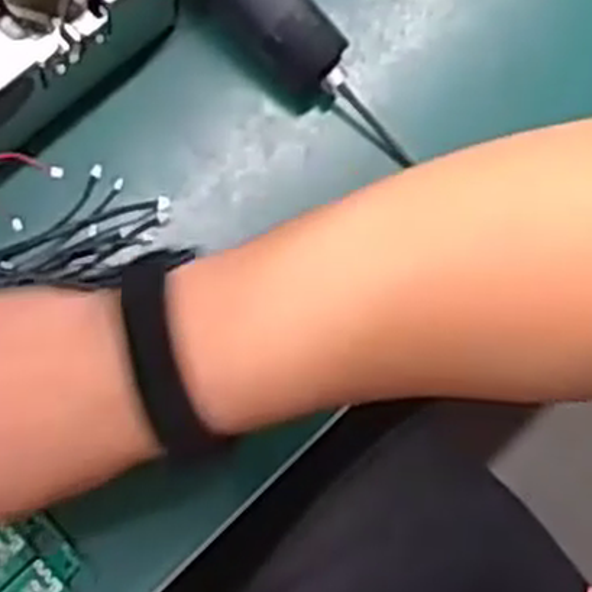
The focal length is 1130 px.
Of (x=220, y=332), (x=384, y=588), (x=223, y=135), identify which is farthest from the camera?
(x=384, y=588)

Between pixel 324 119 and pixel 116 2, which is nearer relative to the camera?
pixel 116 2

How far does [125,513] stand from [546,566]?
226 millimetres

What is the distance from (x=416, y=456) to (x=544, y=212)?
29.0 centimetres

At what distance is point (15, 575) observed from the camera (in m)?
0.478

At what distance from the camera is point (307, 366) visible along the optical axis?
0.367 m

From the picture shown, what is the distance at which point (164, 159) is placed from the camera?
0.526 m

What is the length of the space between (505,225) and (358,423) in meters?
0.289

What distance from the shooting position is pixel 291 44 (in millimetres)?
510

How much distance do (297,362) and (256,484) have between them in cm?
15.0

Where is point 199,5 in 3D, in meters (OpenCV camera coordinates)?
(-0.045, -0.135, 0.518)

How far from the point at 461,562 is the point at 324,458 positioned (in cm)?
8.8

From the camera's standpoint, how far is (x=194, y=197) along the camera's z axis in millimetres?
526

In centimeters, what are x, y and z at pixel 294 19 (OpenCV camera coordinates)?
(-0.1, -12.4, 50.5)

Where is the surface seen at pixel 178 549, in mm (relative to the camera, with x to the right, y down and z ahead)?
(-51, 110, 498)

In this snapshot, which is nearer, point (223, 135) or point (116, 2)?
point (116, 2)

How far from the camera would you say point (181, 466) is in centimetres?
49.7

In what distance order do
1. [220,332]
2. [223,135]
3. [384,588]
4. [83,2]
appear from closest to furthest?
[220,332] → [83,2] → [223,135] → [384,588]

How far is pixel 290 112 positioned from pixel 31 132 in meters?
0.126

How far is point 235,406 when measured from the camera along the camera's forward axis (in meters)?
0.376

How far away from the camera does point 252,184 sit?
1.755 feet

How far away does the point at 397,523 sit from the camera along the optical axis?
61.3 cm
